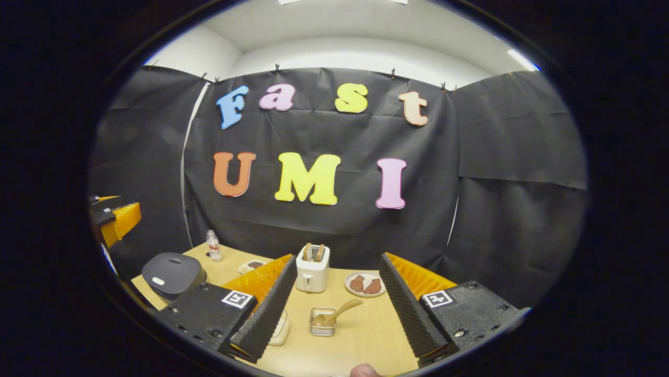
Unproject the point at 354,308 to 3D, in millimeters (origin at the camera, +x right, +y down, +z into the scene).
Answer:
(66, 495, 490)

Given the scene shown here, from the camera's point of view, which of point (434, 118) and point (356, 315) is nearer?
point (356, 315)

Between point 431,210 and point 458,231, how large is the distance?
0.240 metres

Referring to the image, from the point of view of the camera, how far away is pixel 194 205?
0.879 m

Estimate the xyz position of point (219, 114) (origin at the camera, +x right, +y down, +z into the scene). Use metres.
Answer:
(-0.837, -0.618, 0.855)

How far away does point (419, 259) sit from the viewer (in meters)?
0.892

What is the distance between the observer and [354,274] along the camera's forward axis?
726 millimetres

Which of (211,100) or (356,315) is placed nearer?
(356,315)

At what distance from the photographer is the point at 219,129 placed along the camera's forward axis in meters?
0.873

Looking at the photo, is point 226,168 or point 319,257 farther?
point 226,168

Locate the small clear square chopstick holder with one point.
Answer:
[322,323]

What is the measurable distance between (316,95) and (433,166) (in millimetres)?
883

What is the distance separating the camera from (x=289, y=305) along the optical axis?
1.571 ft

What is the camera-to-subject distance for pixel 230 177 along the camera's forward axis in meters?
0.908

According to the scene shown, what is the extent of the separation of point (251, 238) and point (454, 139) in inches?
59.25

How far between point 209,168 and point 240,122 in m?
0.400

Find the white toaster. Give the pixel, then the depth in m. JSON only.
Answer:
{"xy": [311, 272], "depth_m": 0.566}

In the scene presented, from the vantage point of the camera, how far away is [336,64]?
2.935ft

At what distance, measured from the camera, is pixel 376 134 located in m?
0.922
